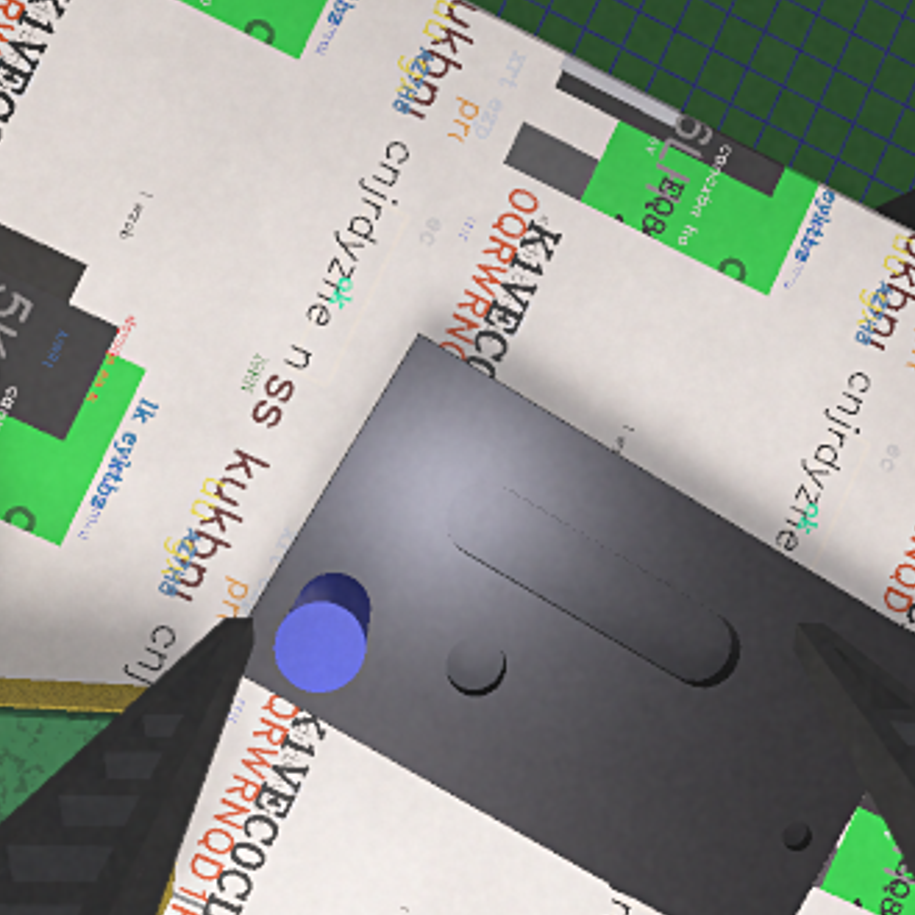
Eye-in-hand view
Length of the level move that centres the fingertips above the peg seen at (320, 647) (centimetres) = 4.3
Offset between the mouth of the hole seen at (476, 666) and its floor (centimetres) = 0.8
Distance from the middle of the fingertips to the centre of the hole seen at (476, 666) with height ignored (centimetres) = 3.6
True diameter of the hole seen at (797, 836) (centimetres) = 0.9
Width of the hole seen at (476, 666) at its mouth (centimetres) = 1.8
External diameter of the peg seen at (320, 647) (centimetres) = 2.2
